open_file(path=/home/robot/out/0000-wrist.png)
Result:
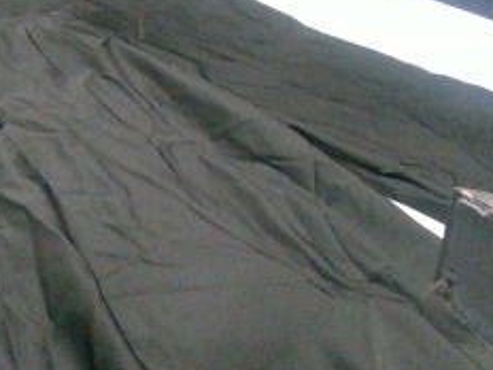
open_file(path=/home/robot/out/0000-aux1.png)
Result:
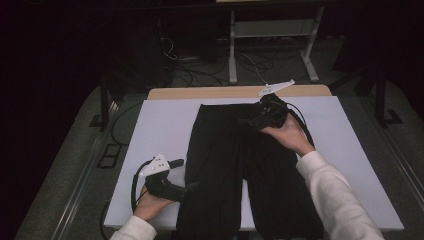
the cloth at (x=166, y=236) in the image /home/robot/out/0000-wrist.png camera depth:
18.8 centimeters
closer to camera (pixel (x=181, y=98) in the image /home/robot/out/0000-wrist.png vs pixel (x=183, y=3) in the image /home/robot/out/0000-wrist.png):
pixel (x=181, y=98) in the image /home/robot/out/0000-wrist.png
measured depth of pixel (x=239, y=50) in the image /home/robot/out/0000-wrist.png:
33.6 centimeters
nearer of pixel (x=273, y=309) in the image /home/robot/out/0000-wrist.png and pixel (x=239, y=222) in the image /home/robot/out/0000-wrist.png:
pixel (x=273, y=309) in the image /home/robot/out/0000-wrist.png
